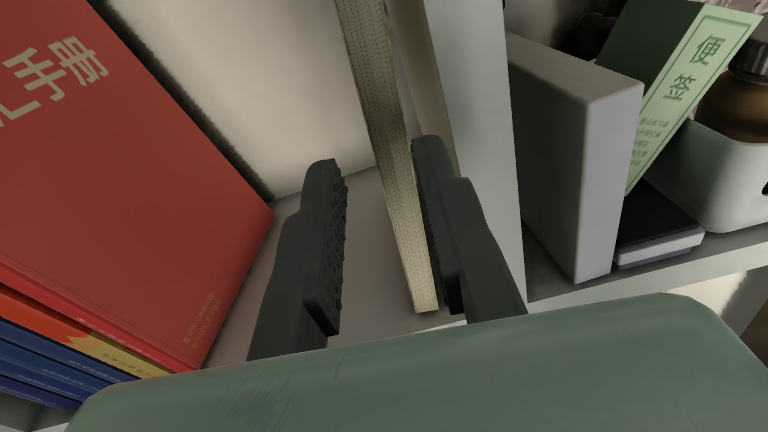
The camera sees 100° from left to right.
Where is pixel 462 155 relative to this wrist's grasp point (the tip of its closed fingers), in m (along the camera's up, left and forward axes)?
(-0.004, -0.036, 0.005)

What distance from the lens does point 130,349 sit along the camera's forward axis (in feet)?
0.769

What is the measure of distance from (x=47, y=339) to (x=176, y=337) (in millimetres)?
73

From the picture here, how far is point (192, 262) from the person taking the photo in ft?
0.901

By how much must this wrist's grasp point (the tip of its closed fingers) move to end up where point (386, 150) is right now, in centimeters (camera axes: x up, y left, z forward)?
(0.0, -0.4, 1.3)

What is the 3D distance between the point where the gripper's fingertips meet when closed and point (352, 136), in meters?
0.252

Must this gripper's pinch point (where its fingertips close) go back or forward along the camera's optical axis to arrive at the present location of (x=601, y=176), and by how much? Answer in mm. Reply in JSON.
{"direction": "forward", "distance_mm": 24}

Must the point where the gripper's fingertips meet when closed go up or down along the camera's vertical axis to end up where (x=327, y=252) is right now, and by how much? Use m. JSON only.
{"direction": "down", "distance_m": 0.039}

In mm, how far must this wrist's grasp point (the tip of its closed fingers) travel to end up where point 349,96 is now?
237

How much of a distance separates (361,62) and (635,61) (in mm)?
161

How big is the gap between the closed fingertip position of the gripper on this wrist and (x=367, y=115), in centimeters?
1.3

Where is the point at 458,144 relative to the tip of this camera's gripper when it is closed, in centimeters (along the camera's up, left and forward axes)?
(0.0, -3.4, 0.2)

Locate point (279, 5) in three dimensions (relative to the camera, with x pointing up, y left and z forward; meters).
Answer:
(0.187, 0.093, 0.289)

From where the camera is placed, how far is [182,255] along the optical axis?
268mm

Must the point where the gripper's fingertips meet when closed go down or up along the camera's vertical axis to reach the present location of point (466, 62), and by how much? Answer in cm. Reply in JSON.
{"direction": "up", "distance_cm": 2.4}

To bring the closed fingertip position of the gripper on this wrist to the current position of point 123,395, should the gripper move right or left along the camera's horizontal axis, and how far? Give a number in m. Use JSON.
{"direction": "left", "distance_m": 0.034}

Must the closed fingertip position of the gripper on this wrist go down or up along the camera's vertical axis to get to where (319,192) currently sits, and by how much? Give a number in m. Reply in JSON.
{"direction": "down", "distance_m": 0.022}

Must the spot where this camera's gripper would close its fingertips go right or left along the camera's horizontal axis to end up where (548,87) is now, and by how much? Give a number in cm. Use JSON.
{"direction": "right", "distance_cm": 8.1}

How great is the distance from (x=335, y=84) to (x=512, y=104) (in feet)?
0.651

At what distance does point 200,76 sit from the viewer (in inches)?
12.61
